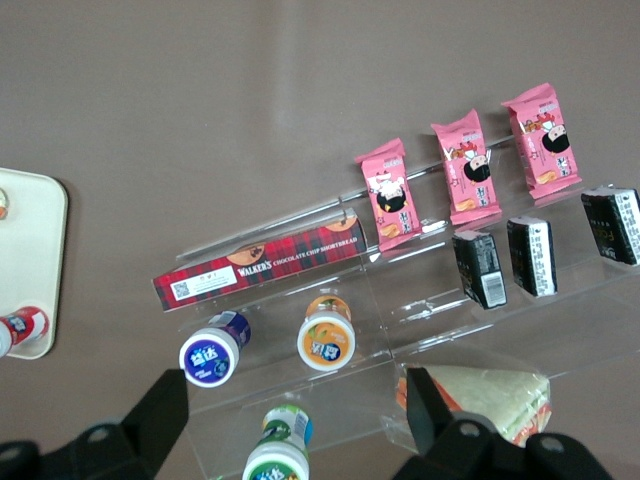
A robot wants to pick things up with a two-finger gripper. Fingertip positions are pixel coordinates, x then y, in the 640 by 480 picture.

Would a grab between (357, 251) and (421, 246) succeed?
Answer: No

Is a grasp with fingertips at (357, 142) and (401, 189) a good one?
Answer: No

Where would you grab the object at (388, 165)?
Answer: [[349, 181], [414, 167]]

